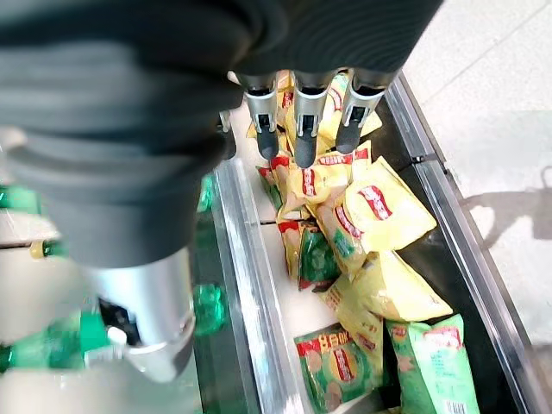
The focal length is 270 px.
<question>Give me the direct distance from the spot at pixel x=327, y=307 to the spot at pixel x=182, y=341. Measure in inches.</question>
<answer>19.5 inches</answer>
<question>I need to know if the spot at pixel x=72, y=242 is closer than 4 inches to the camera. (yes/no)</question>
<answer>yes</answer>
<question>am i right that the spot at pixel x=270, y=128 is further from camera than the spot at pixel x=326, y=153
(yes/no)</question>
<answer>no</answer>
